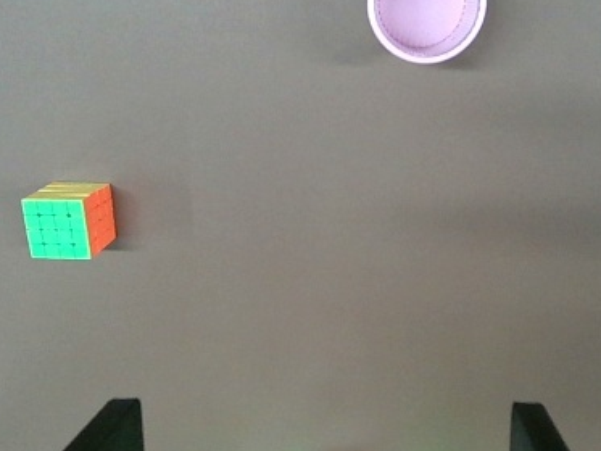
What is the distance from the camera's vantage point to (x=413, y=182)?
607 mm

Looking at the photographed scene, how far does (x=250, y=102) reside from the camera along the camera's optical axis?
0.60m

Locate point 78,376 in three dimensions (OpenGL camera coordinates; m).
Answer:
(-0.248, -0.169, -0.737)

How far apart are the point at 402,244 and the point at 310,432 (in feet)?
0.83

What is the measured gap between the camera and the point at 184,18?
587 mm

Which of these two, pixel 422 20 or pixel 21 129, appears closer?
pixel 422 20

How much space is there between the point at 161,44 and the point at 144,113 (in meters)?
0.07

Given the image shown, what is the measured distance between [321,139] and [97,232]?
236mm

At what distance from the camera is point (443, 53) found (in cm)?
47.4

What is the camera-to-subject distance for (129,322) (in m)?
0.70

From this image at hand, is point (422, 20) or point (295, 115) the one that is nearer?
point (422, 20)

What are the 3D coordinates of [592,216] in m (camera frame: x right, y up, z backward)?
(0.288, 0.009, -0.591)

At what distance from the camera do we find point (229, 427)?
73.2 cm

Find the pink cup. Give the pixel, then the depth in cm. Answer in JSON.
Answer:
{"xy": [377, 4], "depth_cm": 50.2}

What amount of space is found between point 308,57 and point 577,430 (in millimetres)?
498

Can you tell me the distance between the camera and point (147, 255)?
26.53 inches

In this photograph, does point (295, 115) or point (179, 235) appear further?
point (179, 235)

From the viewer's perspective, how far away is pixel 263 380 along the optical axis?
70.5cm
